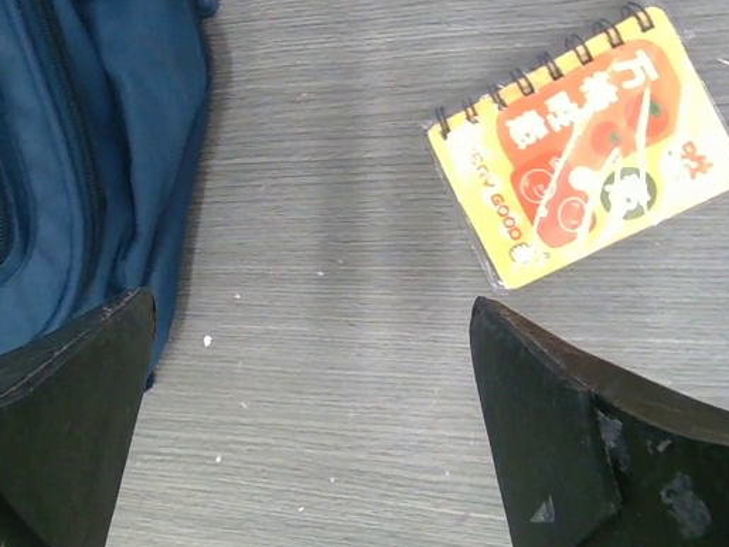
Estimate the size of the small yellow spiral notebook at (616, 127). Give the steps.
True size ~ 10.7 cm
Endpoints: (457, 203), (703, 87)
Apparent size = sqrt((703 - 457)**2 + (203 - 87)**2) = 272 px
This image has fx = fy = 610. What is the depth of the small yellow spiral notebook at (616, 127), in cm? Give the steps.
Depth = focal length * true size / apparent size = 610 * 10.7 / 272 = 24.0 cm
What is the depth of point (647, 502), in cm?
7.0
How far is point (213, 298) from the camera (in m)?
0.315
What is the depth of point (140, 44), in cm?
26.3
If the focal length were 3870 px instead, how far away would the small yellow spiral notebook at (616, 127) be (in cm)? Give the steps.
Depth = focal length * true size / apparent size = 3870 * 10.7 / 272 = 152.2 cm
